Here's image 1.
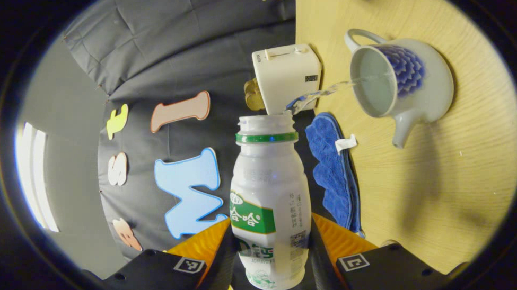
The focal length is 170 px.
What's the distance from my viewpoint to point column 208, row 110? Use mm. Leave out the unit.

654

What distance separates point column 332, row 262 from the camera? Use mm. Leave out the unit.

61

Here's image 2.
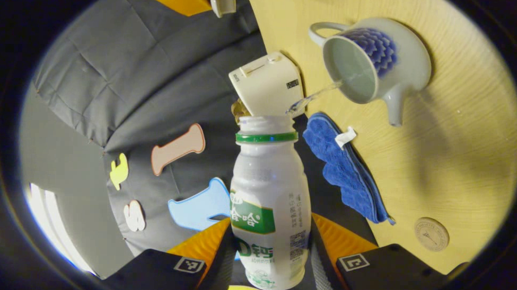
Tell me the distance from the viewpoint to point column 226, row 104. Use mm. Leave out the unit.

687

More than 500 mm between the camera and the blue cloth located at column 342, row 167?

No.

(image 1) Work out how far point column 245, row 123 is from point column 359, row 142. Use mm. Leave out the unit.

294

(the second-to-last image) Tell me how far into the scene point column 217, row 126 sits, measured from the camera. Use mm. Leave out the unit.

632

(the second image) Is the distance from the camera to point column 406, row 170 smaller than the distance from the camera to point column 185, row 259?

No.

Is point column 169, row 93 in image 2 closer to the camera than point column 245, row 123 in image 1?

No.

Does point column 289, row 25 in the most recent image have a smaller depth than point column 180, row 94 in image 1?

Yes.

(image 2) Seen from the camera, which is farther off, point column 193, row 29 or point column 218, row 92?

point column 218, row 92

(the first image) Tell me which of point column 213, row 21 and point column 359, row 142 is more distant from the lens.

point column 213, row 21

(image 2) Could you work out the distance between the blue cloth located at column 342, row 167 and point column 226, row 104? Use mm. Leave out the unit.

534

